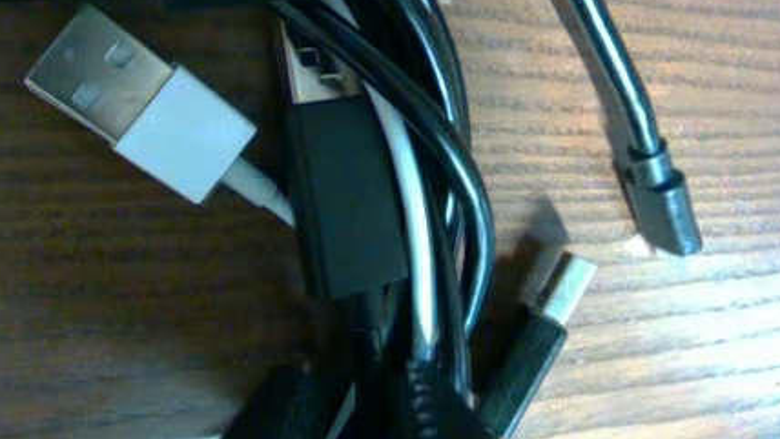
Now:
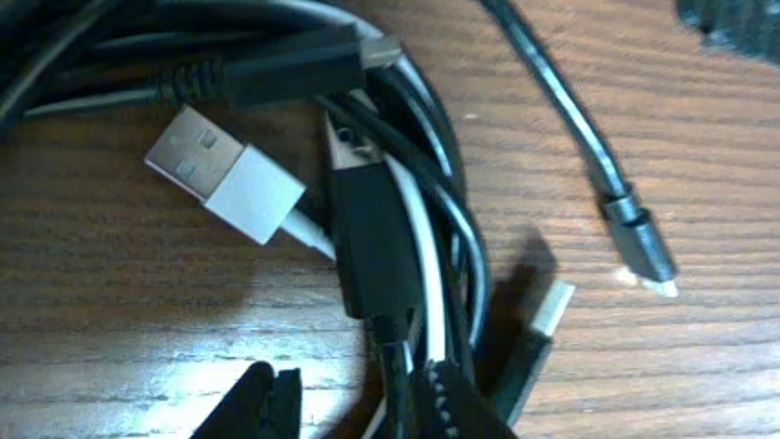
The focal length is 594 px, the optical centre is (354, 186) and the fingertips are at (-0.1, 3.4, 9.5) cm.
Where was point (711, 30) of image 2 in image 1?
out of view
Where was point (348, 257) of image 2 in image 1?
[312, 223]
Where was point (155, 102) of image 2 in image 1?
out of view
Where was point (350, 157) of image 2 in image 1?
[316, 87]
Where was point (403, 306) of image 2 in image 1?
[379, 282]
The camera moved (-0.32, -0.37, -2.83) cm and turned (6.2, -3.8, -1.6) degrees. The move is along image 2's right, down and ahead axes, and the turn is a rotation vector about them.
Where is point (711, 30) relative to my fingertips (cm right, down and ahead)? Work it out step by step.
Match in image 1: out of view, so can't triangulate
Estimated depth ≈ 10.4 cm
Right of the camera = (x - centre x) · depth / focal length = (711 - 354) · 10.4 / 594 = 6.3 cm
Down from the camera = (y - centre y) · depth / focal length = (30 - 186) · 10.4 / 594 = -2.7 cm
From the fingertips = (right, down, depth) - fingertips = (6.3, -2.7, 10.4) - (-0.1, 3.4, 9.5) = (6.4, -6.1, 0.9) cm
Would the fingertips close on that exact spot? no
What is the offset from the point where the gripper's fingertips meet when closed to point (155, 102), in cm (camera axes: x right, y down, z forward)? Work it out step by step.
Match in image 1: out of view, so can't triangulate
Estimated depth ≈ 10.3 cm
Right of the camera = (x - centre x) · depth / focal length = (155 - 354) · 10.3 / 594 = -3.5 cm
Down from the camera = (y - centre y) · depth / focal length = (102 - 186) · 10.3 / 594 = -1.5 cm
From the fingertips = (right, down, depth) - fingertips = (-3.5, -1.5, 10.3) - (-0.1, 3.4, 9.5) = (-3.4, -4.9, 0.8) cm
Would the fingertips close on that exact spot? no
